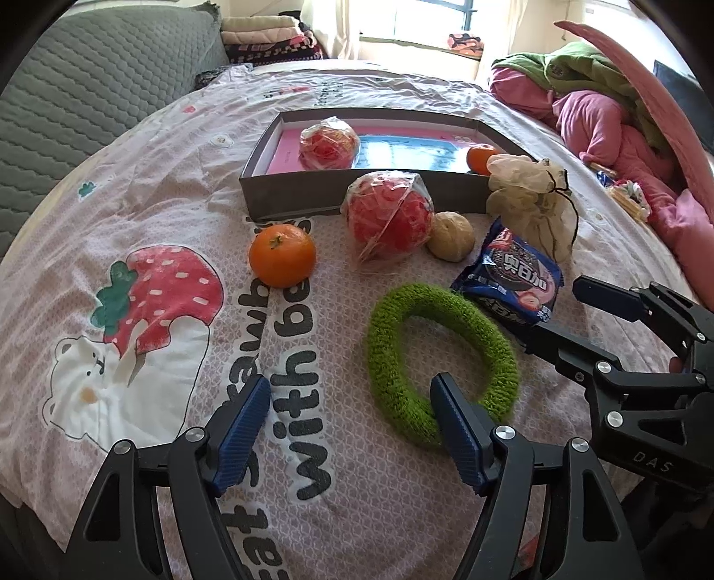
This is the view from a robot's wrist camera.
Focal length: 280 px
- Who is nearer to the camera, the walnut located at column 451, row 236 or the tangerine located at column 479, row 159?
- The closer one is the walnut.
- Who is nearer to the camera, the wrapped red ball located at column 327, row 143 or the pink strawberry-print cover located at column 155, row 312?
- The closer one is the pink strawberry-print cover.
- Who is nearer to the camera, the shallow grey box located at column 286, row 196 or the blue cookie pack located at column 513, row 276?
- The closer one is the blue cookie pack.
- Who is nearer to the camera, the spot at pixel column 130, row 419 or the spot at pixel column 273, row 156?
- The closer one is the spot at pixel column 130, row 419.
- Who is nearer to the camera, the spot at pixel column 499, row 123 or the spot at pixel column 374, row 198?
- The closer one is the spot at pixel column 374, row 198.
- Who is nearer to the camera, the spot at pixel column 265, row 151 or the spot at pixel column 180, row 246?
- The closer one is the spot at pixel column 180, row 246.
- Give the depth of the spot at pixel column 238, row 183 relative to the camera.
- I'd say 23.0 centimeters.
